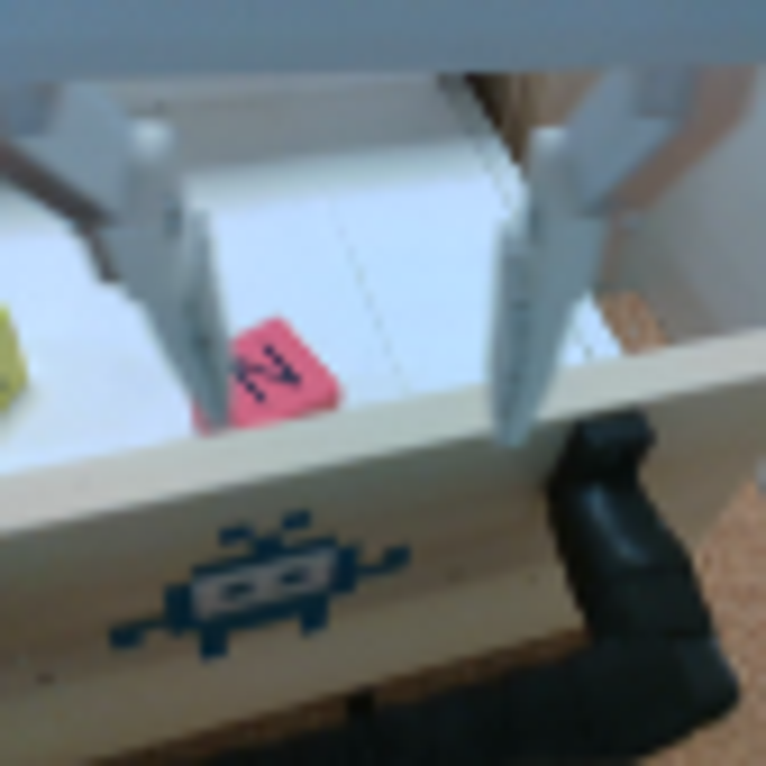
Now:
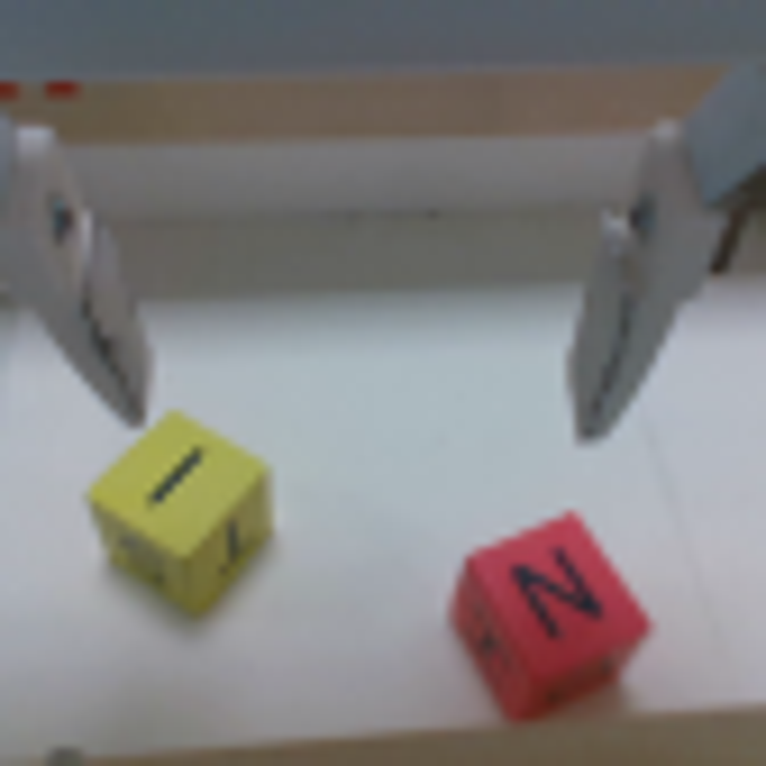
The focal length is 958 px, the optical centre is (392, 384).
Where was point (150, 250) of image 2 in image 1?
out of view
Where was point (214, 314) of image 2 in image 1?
out of view
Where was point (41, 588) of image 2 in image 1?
out of view
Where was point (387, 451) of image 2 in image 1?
[127, 307]
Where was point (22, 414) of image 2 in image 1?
out of view
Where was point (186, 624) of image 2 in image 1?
out of view
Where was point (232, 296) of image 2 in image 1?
out of view
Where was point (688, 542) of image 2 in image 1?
[388, 346]
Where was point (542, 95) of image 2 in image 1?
out of view
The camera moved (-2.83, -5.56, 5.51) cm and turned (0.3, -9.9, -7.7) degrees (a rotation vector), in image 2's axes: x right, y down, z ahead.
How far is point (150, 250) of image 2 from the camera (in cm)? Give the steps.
Match in image 1: out of view, so can't triangulate
Depth by eye ≈ 34.7 cm
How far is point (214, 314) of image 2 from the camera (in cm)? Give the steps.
Match in image 1: out of view, so can't triangulate
Depth by eye ≈ 33.0 cm
